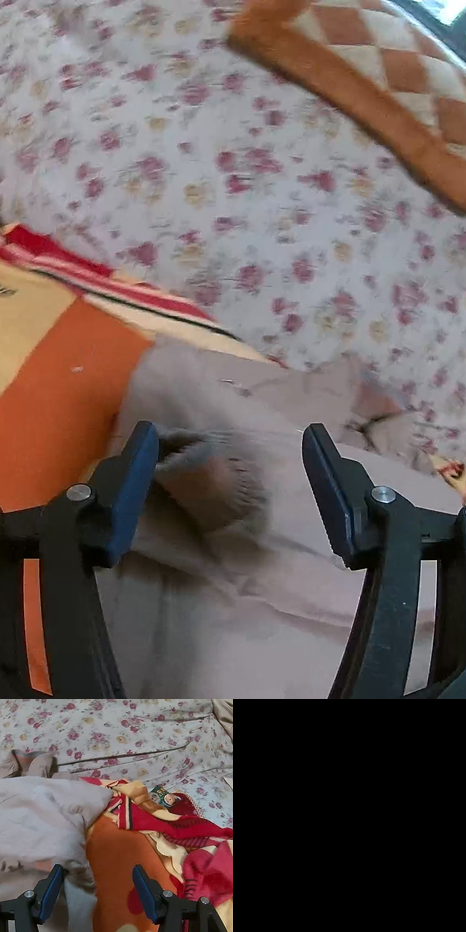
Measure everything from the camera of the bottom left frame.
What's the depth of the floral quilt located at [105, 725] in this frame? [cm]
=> 29.7 centimeters.
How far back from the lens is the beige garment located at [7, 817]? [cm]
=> 12.5 centimeters.
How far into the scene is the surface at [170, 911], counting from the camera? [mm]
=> 57 millimeters.
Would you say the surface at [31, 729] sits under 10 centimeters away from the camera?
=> No.
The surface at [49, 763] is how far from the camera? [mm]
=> 256 millimeters.
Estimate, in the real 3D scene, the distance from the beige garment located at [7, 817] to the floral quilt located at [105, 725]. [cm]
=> 31.3 centimeters.
